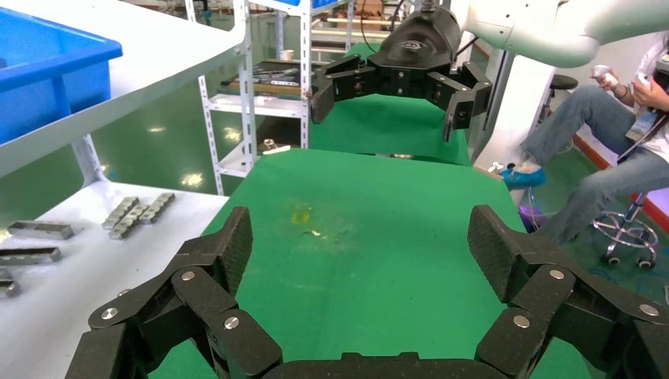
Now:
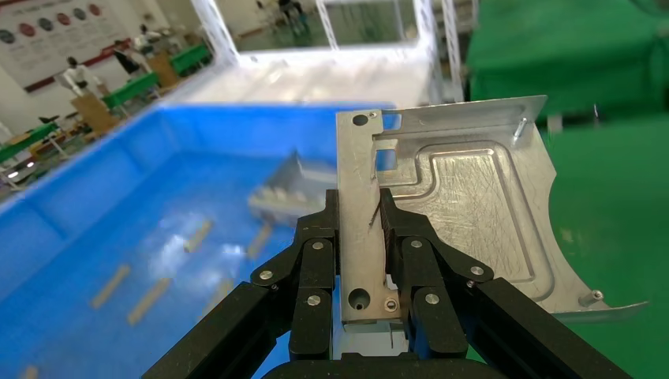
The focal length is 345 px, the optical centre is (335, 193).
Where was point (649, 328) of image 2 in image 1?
[327, 309]
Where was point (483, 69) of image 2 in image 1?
hidden
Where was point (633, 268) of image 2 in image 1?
[340, 265]
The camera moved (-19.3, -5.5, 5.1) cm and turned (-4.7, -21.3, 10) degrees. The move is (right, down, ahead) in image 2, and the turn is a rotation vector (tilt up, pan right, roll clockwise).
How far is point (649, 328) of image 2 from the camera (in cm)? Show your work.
Same point in image 1: (327, 309)
Lens distortion: small
Without the rotation = (327, 309) rotated by (4.7, 21.3, -10) degrees = (478, 273)
Parallax in x = 478 - 649 = -171 px
Pixels from centre = 478 - 335 = 143 px
Depth = (focal length * move right - pixels from centre * move ahead) / parallax = (345 * (-19.3) - 143 * 5.1) / (-171) = (-6658.5 - 729.3) / (-171) = -7387.8 / (-171) = 43.2 cm
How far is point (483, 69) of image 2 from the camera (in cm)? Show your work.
Same point in image 1: hidden, so can't triangulate
Estimated depth ~ 133.1 cm
